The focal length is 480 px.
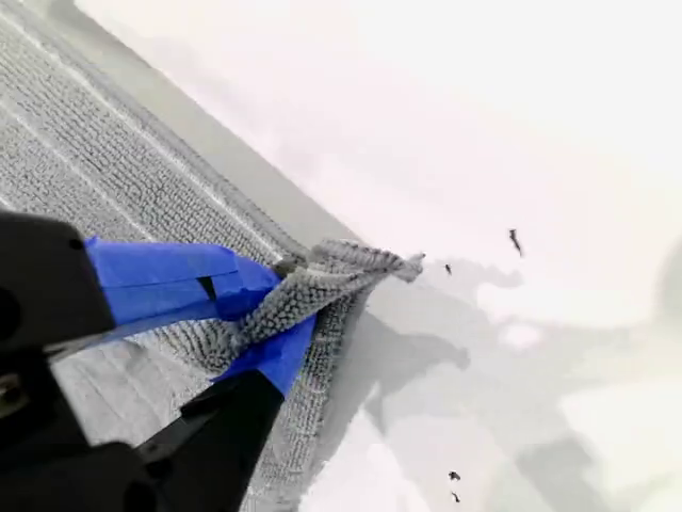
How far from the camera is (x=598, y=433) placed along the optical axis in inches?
5.65

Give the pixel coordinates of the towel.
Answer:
(85, 160)

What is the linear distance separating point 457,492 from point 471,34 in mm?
148

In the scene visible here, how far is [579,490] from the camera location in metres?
0.153

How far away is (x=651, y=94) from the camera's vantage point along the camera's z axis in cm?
10.5

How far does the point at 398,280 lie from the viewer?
5.81 inches

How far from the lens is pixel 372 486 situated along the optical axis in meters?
0.188

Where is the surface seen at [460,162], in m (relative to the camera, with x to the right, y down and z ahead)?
(0.031, -0.024, 0.128)

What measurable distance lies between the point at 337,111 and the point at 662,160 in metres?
0.081

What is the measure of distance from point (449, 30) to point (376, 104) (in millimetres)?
25

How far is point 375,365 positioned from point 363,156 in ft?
0.235

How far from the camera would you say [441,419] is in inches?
6.44

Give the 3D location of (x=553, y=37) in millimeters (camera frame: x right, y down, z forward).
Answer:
(47, -49, 109)

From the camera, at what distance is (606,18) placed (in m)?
0.103

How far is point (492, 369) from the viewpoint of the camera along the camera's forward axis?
0.149 meters

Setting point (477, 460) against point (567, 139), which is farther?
point (477, 460)
